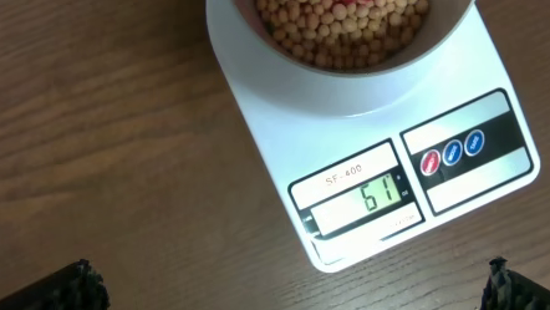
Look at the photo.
Please estimate the fingertips' distance from the scale at (x=396, y=148).
around 0.160 m

